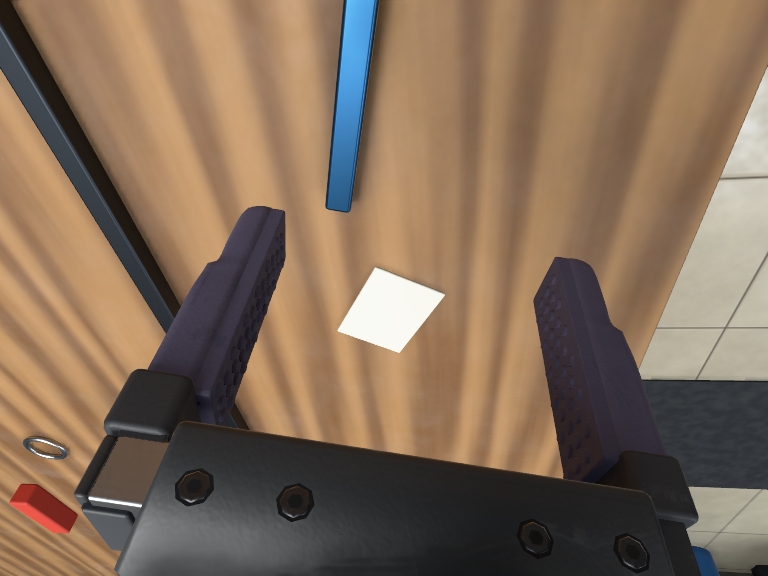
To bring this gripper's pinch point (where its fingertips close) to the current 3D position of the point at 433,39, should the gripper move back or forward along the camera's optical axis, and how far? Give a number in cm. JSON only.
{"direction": "forward", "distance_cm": 8.3}

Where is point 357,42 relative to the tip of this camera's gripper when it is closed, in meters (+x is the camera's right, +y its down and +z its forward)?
(-0.019, -0.093, 0.073)

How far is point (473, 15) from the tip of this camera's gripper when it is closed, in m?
0.13

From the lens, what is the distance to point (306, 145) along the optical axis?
253 millimetres

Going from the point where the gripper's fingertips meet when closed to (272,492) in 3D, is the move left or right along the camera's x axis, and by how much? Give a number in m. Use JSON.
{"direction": "left", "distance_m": 0.023}

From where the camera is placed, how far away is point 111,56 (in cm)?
23.0

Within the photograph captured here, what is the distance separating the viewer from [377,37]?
0.702 ft

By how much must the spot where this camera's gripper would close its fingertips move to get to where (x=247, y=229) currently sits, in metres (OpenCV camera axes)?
(-0.040, -0.005, -0.016)

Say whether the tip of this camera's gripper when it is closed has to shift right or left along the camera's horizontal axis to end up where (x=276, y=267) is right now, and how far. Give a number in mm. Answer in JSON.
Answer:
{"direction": "left", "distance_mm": 35}

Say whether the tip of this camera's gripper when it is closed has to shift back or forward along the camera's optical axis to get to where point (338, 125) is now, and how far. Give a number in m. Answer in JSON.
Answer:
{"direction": "forward", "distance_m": 0.099}

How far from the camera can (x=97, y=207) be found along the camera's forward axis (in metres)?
0.28

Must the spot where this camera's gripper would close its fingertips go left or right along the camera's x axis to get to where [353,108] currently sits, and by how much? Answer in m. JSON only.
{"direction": "left", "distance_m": 0.022}

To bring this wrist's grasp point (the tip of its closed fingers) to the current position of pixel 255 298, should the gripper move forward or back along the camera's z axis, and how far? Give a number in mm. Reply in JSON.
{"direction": "back", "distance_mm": 24}

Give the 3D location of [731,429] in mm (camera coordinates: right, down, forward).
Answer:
(1236, 503, 1741)

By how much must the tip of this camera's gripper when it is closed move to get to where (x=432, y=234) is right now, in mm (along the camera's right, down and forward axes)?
(20, -23, 156)

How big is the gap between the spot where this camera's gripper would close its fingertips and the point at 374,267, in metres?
0.18

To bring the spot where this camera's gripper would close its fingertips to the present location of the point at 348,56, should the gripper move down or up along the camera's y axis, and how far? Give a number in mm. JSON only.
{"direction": "up", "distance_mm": 90}

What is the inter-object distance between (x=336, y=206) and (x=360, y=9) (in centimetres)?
9.6
